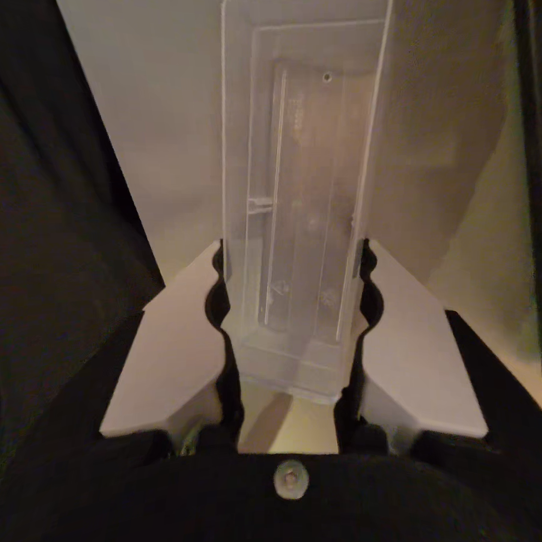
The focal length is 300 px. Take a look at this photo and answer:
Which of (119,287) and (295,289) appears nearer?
(295,289)

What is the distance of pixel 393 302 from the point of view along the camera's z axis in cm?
9.0

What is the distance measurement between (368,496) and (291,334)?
0.401 feet

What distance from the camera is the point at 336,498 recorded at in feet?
0.153

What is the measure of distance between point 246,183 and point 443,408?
0.388ft

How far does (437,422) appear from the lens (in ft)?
0.194

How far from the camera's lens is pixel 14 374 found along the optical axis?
0.211 m

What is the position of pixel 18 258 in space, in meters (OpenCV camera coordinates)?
(-0.143, -0.008, 0.188)

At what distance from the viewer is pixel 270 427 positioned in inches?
7.43

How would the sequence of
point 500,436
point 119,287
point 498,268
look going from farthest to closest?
point 119,287 > point 498,268 > point 500,436

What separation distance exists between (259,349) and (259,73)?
13.5cm

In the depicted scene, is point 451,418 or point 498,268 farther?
point 498,268

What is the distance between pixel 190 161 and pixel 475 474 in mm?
158

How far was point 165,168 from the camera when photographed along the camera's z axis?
0.159 meters

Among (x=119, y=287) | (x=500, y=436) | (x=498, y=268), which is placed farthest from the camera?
(x=119, y=287)

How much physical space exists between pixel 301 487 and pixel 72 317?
189 mm

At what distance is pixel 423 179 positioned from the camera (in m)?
0.138

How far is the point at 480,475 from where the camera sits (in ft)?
0.166

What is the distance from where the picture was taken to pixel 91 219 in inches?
6.94

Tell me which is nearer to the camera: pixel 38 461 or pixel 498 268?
pixel 38 461

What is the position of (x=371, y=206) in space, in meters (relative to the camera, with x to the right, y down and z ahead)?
(0.051, -0.032, 0.146)

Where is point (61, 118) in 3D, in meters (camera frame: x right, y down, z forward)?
(-0.106, -0.079, 0.166)

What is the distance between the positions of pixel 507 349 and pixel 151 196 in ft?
0.675
